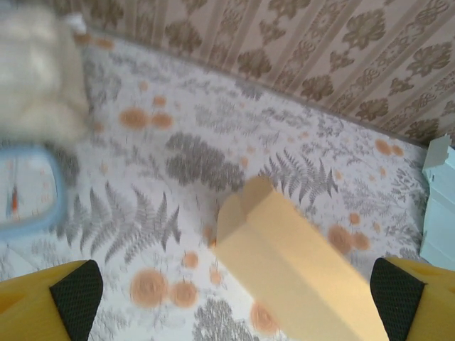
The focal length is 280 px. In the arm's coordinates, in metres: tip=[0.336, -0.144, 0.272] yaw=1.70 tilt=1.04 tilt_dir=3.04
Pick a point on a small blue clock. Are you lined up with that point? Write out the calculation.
Small blue clock: pixel (32, 185)
Going straight down, the gripper lands at: (149, 317)
Gap right in the picture ≈ -0.142 m
Gap up in the picture ≈ 0.120 m
Picture right, in the arm's axes = (cos(yaw), sin(yaw)) = (cos(1.70), sin(1.70)) = (-0.129, 0.992)
Picture up, in the arm's axes = (-sin(yaw), cos(yaw)) = (-0.992, -0.129)
Move = gap right · picture right + gap up · picture up = -0.142 · (-0.129, 0.992) + 0.120 · (-0.992, -0.129) = (-0.101, -0.156) m
Target = tip + move = (0.336, -0.144) + (-0.101, -0.156) = (0.235, -0.300) m
Distance to move = √((-0.101)² + (-0.156)²) = 0.186 m
Lined up (within 0.02 m)? 0.186 ≥ 0.02, so no
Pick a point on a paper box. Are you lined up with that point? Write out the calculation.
Paper box: pixel (318, 298)
Going straight down, the gripper lands at: (149, 317)
Gap right in the picture ≈ 0.118 m
Gap up in the picture ≈ 0.008 m
Picture right, in the arm's axes = (cos(yaw), sin(yaw)) = (cos(1.70), sin(1.70)) = (-0.129, 0.992)
Picture up, in the arm's axes = (-sin(yaw), cos(yaw)) = (-0.992, -0.129)
Move = gap right · picture right + gap up · picture up = 0.118 · (-0.129, 0.992) + 0.008 · (-0.992, -0.129) = (-0.023, 0.116) m
Target = tip + move = (0.336, -0.144) + (-0.023, 0.116) = (0.313, -0.028) m
Distance to move = √((-0.023)² + 0.116²) = 0.118 m
Lined up (within 0.02 m)? 0.118 ≥ 0.02, so no
